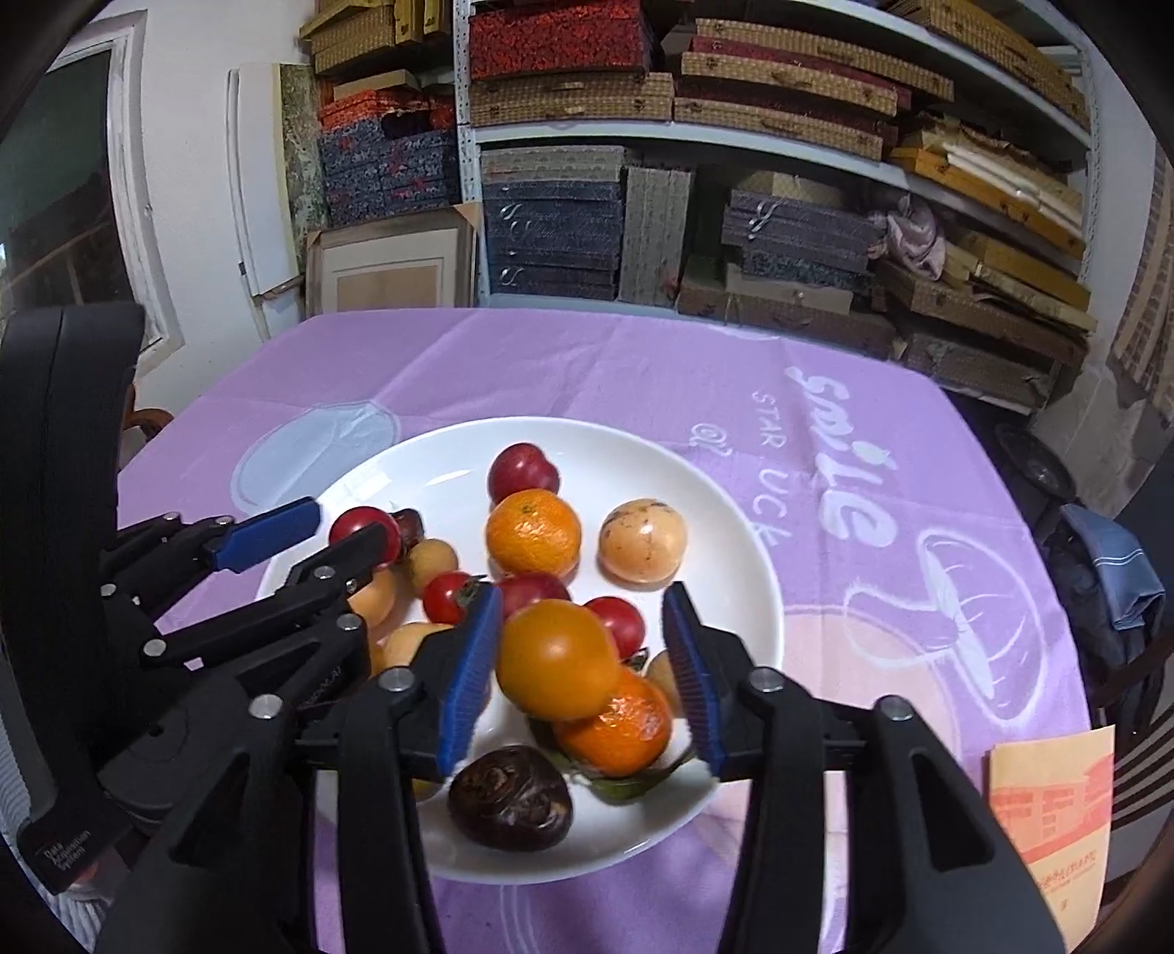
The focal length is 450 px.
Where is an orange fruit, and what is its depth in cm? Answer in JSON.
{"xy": [532, 531], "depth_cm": 21.1}
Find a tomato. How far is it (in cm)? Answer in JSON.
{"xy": [617, 614], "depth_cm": 18.8}
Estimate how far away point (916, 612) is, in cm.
21.3
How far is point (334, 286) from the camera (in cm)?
121.2
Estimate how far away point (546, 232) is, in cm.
111.8
